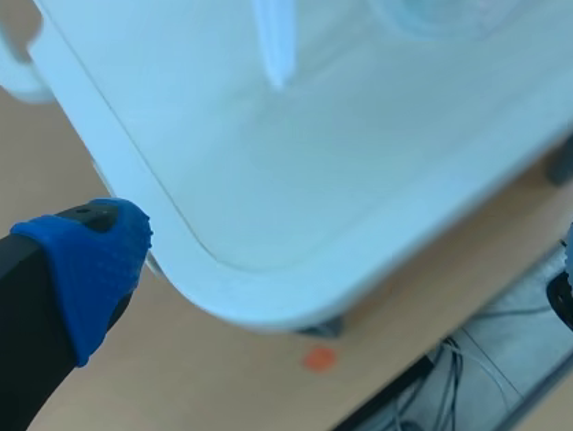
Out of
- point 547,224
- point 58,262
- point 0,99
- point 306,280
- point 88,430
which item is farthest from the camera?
point 0,99

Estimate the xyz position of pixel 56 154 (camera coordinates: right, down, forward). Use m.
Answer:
(-0.234, -0.063, 0.558)

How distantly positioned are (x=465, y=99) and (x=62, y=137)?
0.447 m

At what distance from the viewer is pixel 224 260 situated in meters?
0.240

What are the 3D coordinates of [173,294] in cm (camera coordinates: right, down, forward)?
(-10.0, 7.0, 48.6)

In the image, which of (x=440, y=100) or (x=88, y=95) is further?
(x=88, y=95)

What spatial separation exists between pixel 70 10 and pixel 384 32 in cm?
17.3

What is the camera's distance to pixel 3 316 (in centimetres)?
7.7

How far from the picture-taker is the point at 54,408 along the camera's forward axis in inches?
18.75

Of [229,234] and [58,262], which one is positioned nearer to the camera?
[58,262]

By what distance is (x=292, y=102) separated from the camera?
0.860 ft

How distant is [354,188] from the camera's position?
0.793 ft

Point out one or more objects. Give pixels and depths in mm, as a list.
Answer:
- bench (183, 128): 264 mm

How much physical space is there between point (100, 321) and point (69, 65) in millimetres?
225

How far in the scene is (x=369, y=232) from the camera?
235mm

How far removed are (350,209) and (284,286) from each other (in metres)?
0.044

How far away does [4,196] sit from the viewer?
554mm

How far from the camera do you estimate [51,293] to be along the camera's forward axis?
8.8 centimetres
